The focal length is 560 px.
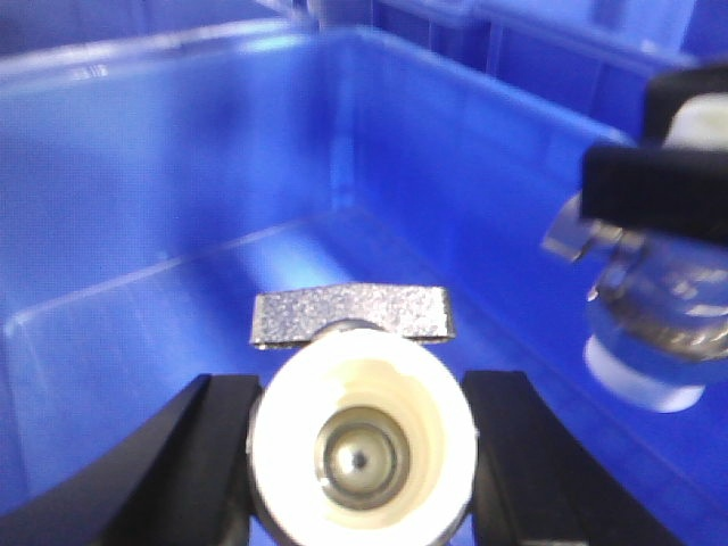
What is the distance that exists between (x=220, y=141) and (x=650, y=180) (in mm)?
332

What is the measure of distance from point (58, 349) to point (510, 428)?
36.2 centimetres

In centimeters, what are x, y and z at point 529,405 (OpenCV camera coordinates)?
(3.0, 2.6, 9.3)

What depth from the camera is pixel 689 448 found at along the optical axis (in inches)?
11.72

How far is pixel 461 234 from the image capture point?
403 millimetres

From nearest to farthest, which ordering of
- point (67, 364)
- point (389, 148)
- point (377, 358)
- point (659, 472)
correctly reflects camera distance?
1. point (377, 358)
2. point (659, 472)
3. point (67, 364)
4. point (389, 148)

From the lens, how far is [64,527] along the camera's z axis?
0.209ft

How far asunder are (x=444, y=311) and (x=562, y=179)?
228 mm

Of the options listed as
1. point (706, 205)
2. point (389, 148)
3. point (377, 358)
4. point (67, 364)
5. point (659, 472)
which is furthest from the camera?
point (389, 148)

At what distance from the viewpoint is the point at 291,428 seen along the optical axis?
0.293 feet

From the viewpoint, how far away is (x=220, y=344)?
0.38 meters

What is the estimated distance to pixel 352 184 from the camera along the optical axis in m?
0.52

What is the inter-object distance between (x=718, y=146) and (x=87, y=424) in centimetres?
34.0

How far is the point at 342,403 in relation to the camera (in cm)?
9.3

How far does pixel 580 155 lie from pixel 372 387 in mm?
239

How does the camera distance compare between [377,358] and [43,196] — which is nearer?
[377,358]

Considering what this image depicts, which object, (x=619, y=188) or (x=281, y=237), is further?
(x=281, y=237)

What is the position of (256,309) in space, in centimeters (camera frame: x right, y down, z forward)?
(-1.9, 1.3, 11.7)

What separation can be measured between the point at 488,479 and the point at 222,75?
1.230 feet

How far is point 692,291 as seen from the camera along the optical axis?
0.17 m

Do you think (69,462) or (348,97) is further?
(348,97)

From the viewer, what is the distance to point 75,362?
0.37 metres

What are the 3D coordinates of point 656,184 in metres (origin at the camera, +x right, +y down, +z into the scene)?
(0.069, -0.014, 0.127)
